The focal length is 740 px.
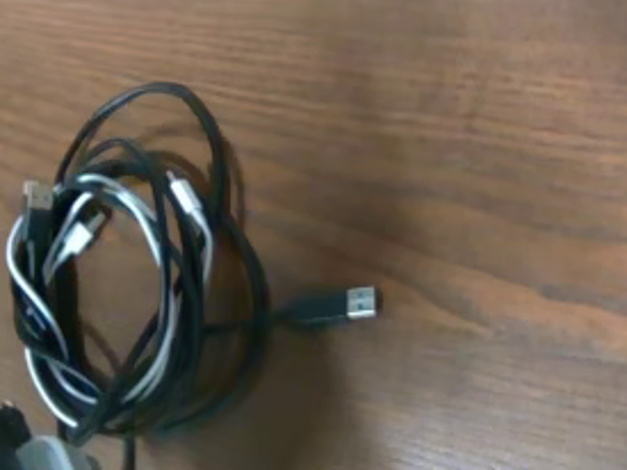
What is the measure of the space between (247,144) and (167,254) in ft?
0.224

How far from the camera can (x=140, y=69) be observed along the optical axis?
0.408 m

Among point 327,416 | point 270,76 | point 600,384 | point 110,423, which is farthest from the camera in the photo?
point 270,76

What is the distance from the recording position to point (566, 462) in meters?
0.277

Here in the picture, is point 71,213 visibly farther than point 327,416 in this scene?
Yes

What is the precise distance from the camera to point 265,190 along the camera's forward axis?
357 mm

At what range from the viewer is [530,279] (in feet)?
0.975

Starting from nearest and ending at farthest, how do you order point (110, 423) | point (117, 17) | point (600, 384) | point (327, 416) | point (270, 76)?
point (600, 384), point (327, 416), point (110, 423), point (270, 76), point (117, 17)

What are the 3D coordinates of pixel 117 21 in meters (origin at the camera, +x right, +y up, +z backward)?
(-0.114, 0.124, -0.424)

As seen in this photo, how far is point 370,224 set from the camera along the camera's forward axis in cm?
33.1

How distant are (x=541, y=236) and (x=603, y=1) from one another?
0.341 feet

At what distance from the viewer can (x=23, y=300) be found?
15.01 inches

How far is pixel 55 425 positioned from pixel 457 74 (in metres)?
0.262

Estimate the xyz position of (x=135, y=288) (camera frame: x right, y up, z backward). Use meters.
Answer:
(-0.090, -0.027, -0.376)

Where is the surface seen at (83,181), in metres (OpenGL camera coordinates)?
(-0.119, 0.028, -0.379)

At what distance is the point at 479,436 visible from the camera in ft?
0.957

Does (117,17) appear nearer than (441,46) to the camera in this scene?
No

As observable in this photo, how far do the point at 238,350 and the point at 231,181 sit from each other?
83 millimetres

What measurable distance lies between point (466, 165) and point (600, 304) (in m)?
0.079

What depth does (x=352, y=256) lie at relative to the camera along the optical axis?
33.1 centimetres

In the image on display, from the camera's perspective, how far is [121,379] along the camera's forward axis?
1.103ft

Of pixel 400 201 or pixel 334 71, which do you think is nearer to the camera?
pixel 400 201

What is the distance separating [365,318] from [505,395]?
66 mm
